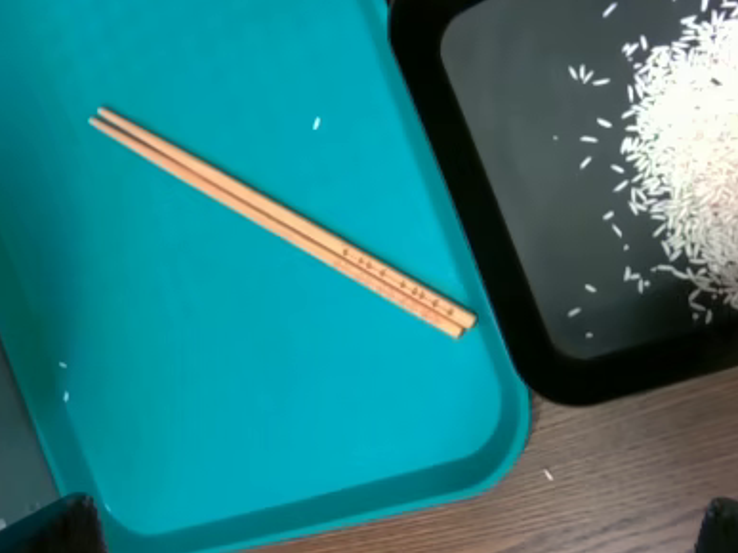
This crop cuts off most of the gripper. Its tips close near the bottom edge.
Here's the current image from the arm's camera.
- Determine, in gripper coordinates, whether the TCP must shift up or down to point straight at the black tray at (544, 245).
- For pointing at the black tray at (544, 245), the required vertical shift in the gripper's frame is down.
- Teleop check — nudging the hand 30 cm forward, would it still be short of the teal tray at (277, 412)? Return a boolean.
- false
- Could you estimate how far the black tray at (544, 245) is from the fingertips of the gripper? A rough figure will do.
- The black tray at (544, 245) is located 0.20 m from the end effector's fingertips.
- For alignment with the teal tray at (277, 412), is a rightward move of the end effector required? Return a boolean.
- false
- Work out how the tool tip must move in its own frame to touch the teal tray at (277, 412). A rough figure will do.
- In the end effector's own frame, reaching the teal tray at (277, 412) takes a move of 0.07 m left, 0.13 m down and 0.21 m forward.
